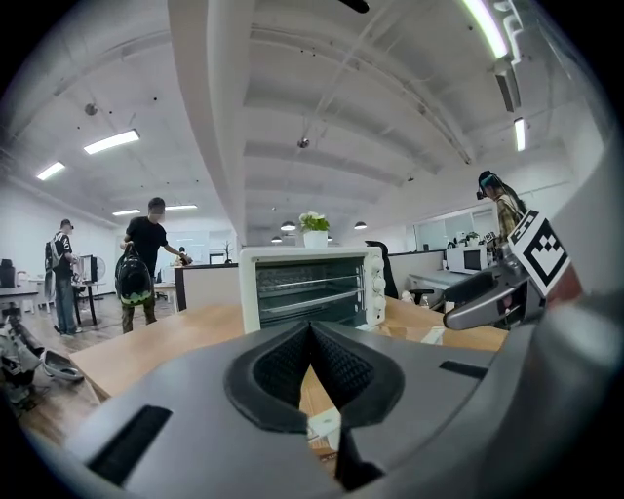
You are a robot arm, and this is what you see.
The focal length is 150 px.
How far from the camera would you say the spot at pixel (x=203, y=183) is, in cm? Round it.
376 cm
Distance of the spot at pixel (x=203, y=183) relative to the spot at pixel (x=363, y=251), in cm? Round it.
523 cm
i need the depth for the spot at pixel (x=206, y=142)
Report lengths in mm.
1012 mm
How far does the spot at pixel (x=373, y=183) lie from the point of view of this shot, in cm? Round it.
471 cm
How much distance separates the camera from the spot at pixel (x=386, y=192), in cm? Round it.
521 cm
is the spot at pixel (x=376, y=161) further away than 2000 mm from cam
yes
